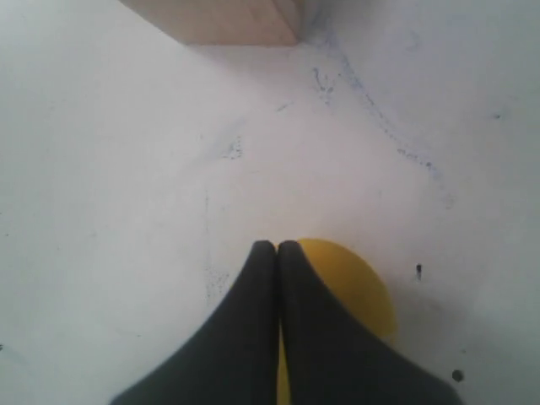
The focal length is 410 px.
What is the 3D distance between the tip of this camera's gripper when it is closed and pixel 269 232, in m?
0.058

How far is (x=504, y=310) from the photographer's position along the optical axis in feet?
0.498

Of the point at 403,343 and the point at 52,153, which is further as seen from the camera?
the point at 52,153

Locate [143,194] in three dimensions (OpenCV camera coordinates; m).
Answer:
(-0.058, 0.005, 0.195)

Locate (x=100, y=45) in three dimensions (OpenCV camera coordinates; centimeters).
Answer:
(-8.4, -6.9, 20.9)

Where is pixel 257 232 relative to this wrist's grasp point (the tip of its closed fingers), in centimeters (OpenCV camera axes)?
(-0.4, -1.1, 5.9)

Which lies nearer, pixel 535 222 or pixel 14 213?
pixel 535 222

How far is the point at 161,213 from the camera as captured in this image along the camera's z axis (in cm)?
19.2

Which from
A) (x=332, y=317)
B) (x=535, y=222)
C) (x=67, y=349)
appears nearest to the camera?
(x=332, y=317)

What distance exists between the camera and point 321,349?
0.072m

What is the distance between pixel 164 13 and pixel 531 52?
0.143m

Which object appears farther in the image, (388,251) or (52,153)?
(52,153)

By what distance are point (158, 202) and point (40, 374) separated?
0.100m

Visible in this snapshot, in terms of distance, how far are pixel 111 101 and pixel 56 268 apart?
0.085 metres

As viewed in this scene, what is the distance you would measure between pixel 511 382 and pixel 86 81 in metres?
0.223

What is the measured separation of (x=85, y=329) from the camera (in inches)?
7.71

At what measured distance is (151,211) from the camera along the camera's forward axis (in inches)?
7.60

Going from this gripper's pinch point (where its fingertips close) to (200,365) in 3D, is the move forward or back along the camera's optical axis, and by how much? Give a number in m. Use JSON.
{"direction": "back", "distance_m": 0.050}

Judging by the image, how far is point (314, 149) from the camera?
6.90 inches

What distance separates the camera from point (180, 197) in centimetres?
19.0

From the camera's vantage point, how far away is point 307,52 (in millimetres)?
180

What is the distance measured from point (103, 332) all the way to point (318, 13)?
0.173 m

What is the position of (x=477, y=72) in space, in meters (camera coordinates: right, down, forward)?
(0.080, -0.043, 0.161)

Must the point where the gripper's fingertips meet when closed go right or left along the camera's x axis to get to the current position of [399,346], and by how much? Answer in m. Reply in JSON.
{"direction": "right", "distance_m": 0.050}

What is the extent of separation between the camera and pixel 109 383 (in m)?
0.190

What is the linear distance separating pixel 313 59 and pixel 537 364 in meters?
0.143

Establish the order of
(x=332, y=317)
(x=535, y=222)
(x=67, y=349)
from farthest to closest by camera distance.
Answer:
1. (x=67, y=349)
2. (x=535, y=222)
3. (x=332, y=317)
